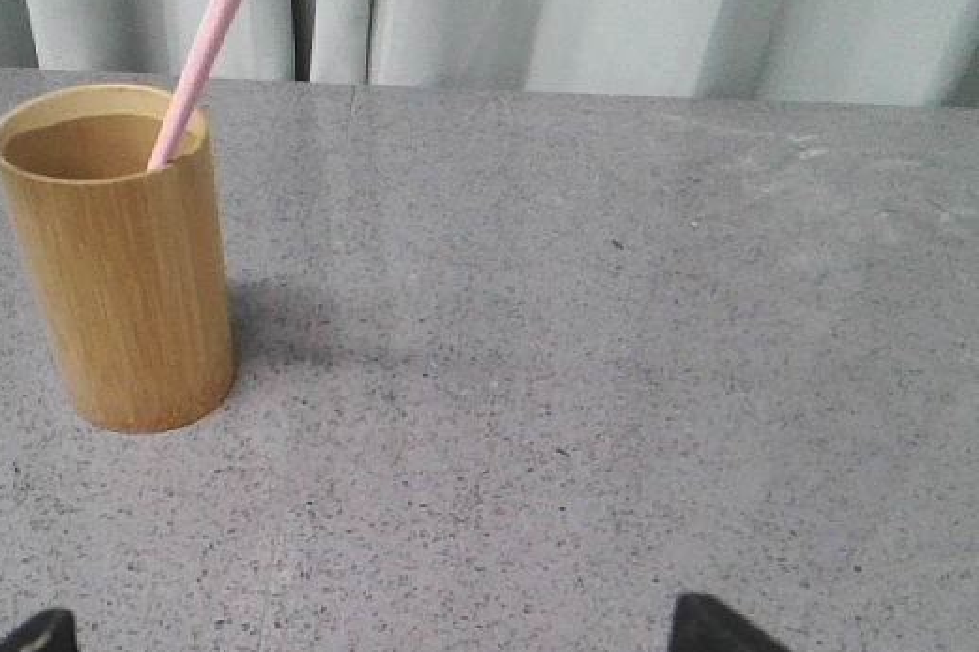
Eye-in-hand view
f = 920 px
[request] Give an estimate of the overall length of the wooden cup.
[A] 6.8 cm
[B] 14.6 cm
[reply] B
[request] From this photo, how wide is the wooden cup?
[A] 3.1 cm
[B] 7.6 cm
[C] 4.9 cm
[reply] B
